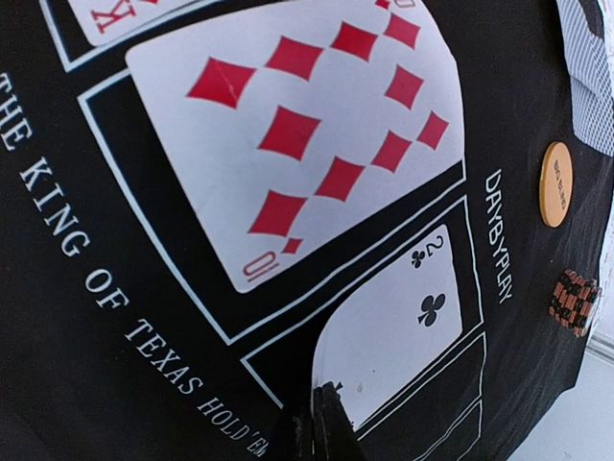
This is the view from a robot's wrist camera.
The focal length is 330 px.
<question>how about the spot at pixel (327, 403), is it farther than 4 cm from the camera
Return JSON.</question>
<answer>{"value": true}</answer>
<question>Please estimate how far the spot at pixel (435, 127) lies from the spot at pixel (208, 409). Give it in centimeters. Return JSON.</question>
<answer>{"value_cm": 11}</answer>
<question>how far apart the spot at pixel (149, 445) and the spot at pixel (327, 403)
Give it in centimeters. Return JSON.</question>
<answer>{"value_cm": 6}</answer>
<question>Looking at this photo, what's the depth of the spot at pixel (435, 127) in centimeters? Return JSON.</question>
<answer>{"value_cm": 9}</answer>
